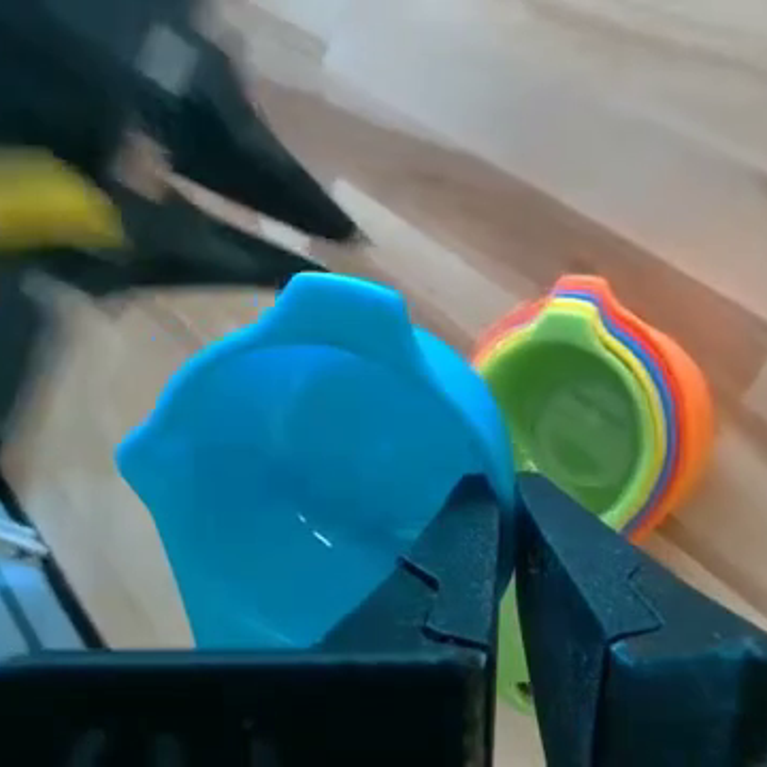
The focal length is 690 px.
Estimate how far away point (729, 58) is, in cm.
25.6
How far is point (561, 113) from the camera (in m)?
0.294
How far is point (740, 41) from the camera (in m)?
0.254
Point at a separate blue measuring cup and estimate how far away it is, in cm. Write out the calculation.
Position in the image: (312, 437)
Endpoints: (167, 551), (460, 358)
Size in the image = sqrt((460 - 167)**2 + (551 - 358)**2) = 351 px
Actual size ~ 6.0 cm
Depth = focal length * actual size / size in the image = 690 * 6.0 / 351 = 11.8 cm
